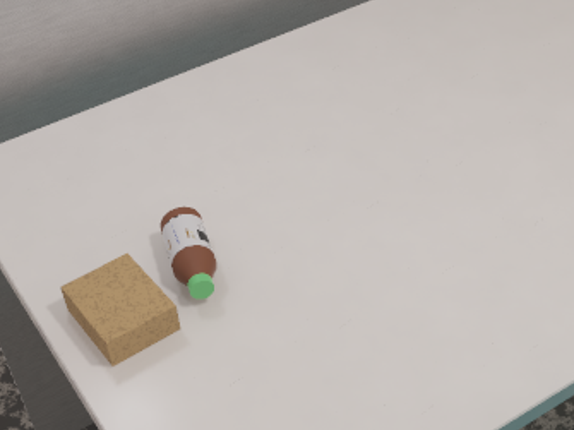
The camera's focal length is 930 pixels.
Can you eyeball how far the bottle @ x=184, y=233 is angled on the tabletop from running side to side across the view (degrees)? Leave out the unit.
74

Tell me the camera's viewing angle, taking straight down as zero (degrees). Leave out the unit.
49

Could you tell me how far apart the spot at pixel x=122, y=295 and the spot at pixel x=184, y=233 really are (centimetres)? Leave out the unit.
11.3

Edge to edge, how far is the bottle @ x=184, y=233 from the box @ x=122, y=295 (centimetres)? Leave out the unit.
2.9

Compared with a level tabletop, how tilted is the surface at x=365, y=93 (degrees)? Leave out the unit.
0

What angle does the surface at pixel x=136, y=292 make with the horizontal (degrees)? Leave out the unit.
0

